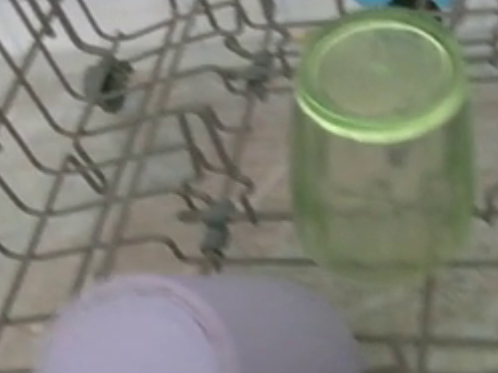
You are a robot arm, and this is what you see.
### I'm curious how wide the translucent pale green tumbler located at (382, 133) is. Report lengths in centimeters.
6.9

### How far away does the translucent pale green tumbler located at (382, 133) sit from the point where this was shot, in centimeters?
27.5

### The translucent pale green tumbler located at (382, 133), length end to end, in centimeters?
11.1

